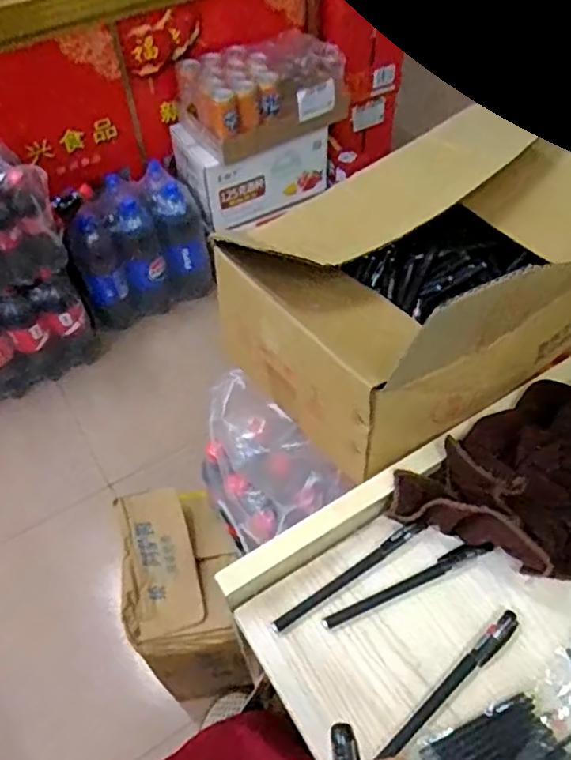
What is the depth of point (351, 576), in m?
0.447
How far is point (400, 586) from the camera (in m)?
0.443
